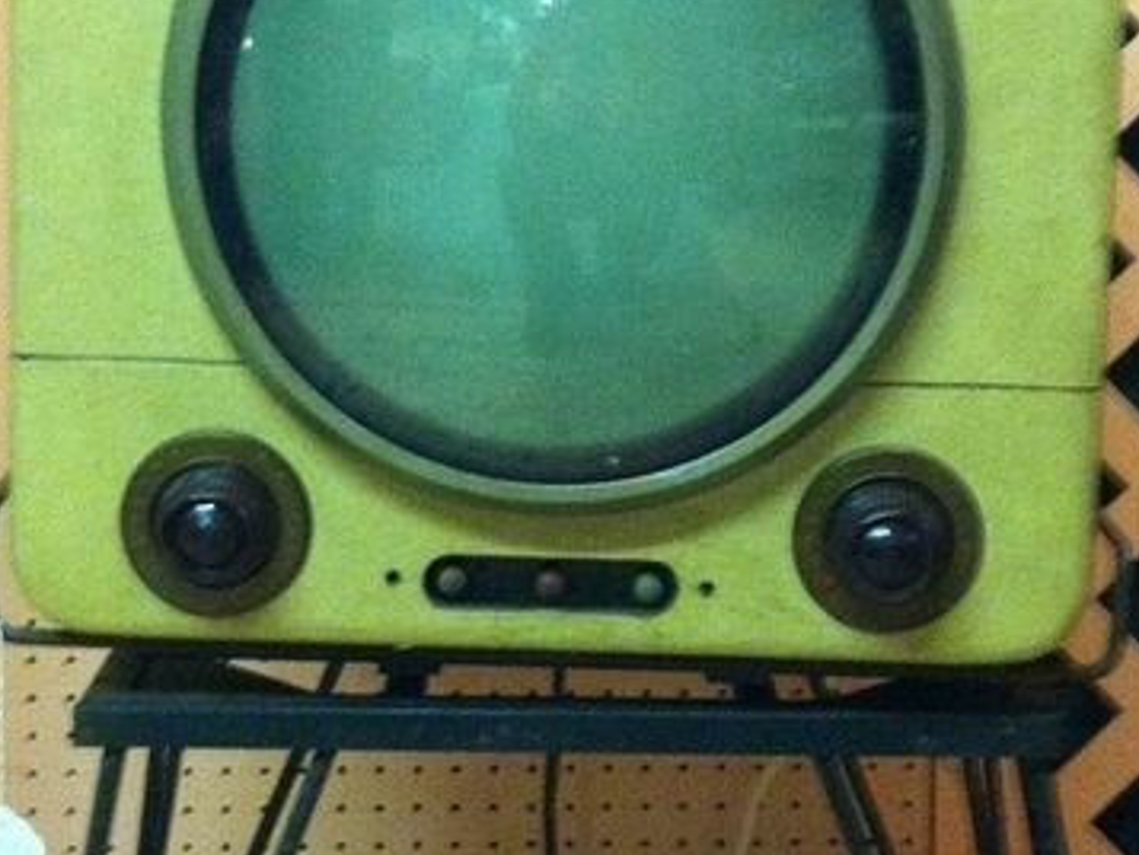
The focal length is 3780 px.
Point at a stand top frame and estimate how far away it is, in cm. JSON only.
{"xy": [582, 713], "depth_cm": 192.5}
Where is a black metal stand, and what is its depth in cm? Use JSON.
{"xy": [591, 725], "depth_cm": 191.5}
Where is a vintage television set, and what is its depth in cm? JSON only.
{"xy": [559, 129], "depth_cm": 186.6}
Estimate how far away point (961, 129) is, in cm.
187.0
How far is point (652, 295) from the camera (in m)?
1.881
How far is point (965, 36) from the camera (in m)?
1.864
